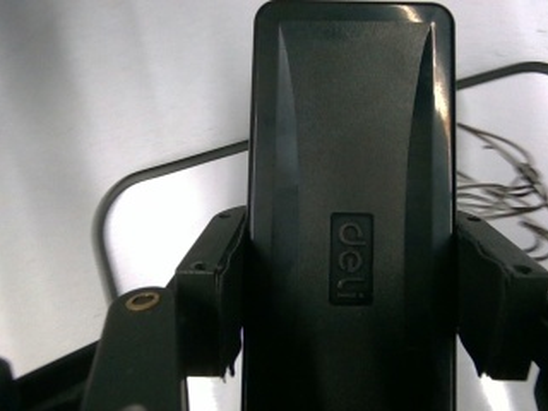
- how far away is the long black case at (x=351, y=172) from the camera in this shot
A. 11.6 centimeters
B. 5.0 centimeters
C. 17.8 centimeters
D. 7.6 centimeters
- D
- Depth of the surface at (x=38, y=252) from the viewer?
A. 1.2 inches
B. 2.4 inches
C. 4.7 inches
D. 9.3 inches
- C
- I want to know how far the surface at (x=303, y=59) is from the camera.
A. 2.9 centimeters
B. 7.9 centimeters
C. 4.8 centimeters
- B
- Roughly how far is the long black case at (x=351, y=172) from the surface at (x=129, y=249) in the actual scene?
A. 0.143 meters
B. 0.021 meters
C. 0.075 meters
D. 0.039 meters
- C
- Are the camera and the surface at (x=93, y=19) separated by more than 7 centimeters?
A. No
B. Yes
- B
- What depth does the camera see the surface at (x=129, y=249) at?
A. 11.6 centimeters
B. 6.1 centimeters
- A
